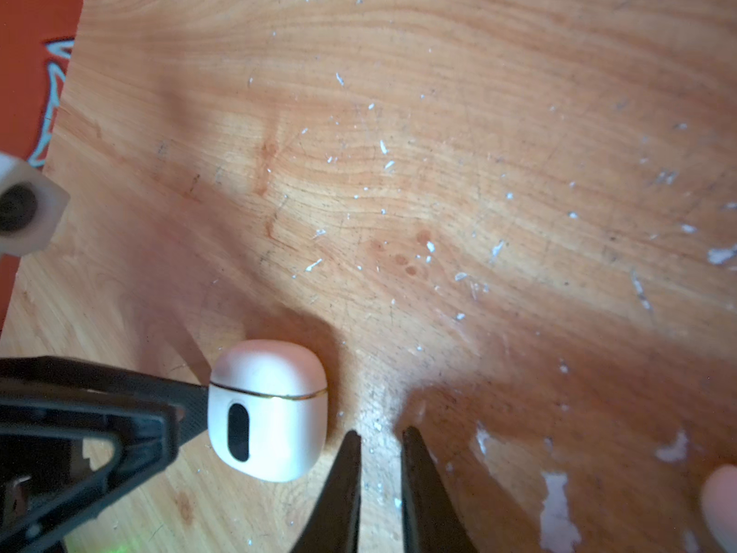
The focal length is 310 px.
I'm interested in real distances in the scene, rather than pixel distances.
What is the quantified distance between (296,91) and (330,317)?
0.101m

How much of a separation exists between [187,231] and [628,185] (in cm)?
20.4

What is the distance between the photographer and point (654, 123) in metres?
0.076

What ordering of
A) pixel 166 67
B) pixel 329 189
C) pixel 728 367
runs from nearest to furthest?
pixel 728 367
pixel 329 189
pixel 166 67

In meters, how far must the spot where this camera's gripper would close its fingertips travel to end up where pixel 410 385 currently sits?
0.020

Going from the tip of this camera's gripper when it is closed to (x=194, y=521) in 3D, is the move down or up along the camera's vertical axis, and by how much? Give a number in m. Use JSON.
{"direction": "down", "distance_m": 0.067}

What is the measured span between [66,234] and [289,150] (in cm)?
26.6

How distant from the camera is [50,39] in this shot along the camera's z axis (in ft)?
1.111

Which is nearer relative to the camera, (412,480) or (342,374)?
(412,480)

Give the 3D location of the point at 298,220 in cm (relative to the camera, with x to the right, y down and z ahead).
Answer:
(-3.1, -2.4, 14.0)

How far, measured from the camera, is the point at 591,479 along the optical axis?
79 mm

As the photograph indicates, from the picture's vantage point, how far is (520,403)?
0.292ft

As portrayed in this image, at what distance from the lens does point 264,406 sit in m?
0.111

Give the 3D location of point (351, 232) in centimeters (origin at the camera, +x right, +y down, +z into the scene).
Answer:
(-0.7, -1.7, 12.4)

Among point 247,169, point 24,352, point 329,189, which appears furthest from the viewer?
point 24,352

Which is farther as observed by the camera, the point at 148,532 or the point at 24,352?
the point at 24,352

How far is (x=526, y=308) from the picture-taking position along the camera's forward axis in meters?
0.090

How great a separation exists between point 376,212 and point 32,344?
37.5 cm

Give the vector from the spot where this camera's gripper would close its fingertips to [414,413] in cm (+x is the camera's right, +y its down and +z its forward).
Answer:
(1.2, -0.4, 1.0)

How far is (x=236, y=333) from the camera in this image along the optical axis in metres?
0.156

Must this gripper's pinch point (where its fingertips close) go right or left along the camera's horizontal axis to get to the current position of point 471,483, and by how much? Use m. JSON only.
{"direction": "right", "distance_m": 0.028}

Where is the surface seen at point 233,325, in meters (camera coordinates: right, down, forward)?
(-0.067, 0.022, 0.158)

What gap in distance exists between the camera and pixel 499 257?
0.094 m

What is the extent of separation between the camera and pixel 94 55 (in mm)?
281

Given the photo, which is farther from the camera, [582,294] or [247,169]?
[247,169]

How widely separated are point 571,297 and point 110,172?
1.029 ft

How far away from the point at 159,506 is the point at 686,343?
0.242 m
